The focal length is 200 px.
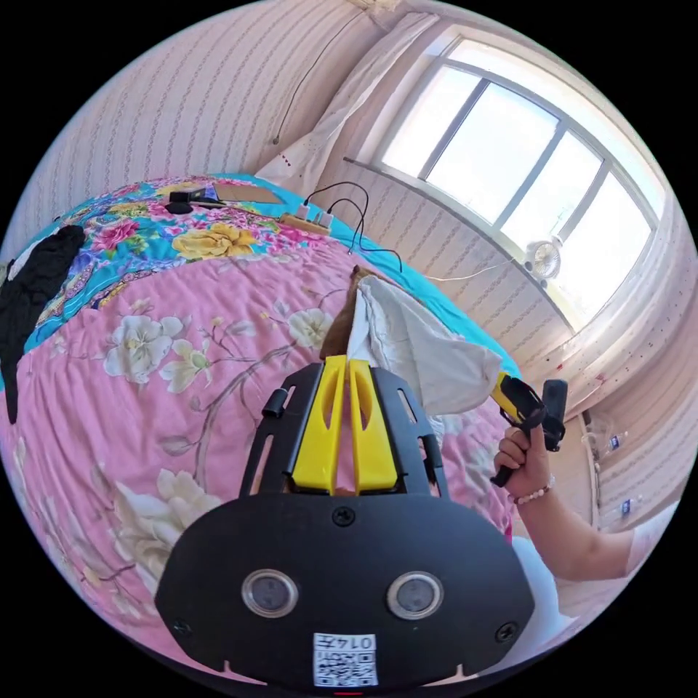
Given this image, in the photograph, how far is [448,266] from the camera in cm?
103.0

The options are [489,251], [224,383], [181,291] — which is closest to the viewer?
[224,383]

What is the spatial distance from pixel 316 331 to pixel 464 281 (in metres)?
1.069

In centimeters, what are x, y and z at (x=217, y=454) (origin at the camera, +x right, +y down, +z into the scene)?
(-12.8, 9.3, 15.8)

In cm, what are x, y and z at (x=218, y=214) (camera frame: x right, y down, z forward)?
(-37.7, -40.4, 42.8)

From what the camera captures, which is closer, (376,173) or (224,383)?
(224,383)

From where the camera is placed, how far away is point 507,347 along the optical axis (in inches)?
40.24

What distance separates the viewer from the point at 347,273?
0.462 metres

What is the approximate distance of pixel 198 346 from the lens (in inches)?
8.01

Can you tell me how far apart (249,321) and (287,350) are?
0.234ft

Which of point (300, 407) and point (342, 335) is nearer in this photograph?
point (300, 407)

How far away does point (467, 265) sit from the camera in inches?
38.10

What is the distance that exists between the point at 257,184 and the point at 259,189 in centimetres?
11.3

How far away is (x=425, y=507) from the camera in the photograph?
47mm

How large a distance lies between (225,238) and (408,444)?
53.1 centimetres

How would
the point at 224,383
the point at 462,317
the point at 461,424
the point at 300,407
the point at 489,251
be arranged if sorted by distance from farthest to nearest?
the point at 489,251
the point at 462,317
the point at 461,424
the point at 224,383
the point at 300,407

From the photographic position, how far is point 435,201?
0.881 m

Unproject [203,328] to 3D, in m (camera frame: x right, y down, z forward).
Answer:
(-0.188, -0.036, 0.220)

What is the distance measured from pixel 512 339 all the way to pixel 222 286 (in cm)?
135.1

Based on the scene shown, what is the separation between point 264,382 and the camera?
0.222 m

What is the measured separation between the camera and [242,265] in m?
0.342

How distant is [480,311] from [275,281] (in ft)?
3.724

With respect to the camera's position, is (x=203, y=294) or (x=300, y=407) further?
(x=203, y=294)
